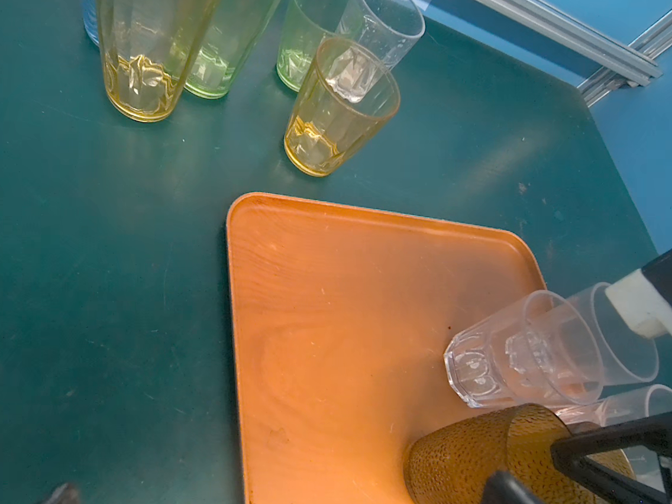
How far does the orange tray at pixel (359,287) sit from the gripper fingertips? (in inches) About 10.8 inches straight-line.
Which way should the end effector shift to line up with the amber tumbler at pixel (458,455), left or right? Going by the photo, right.
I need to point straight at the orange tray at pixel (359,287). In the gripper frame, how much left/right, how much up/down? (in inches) You'd move 3.0 inches right and 3.5 inches down.
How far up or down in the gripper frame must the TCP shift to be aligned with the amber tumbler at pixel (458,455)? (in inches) It's 5.2 inches down.
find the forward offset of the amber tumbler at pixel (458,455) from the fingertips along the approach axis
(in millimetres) About 119 millimetres.
